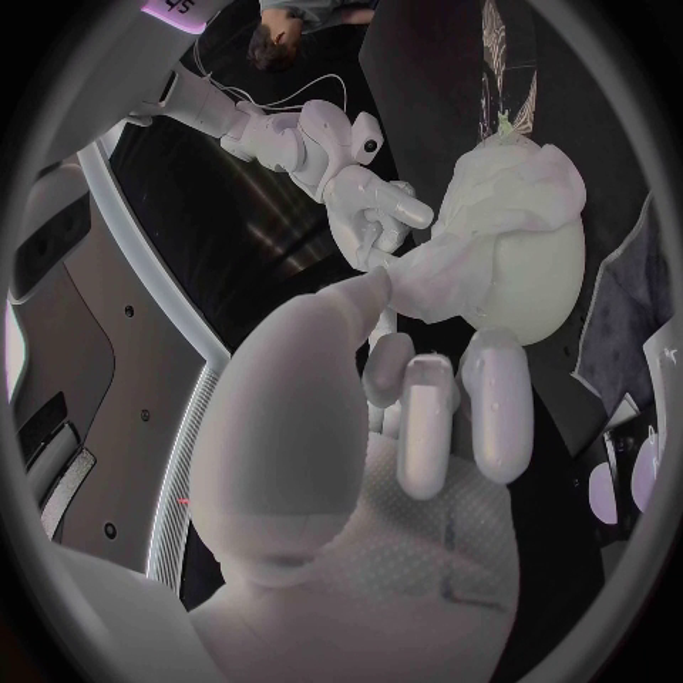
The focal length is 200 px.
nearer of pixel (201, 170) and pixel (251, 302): Pixel (201, 170).
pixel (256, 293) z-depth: 121.0 cm.
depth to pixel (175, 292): 102.7 cm.
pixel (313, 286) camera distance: 122.0 cm.
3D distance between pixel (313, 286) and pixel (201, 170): 89.7 cm.
